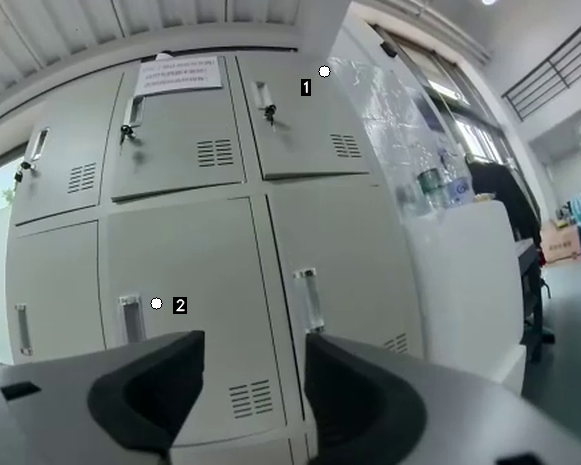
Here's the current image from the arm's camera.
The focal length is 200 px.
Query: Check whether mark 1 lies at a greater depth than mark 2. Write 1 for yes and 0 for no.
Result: 1
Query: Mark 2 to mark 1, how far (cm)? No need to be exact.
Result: 74 cm
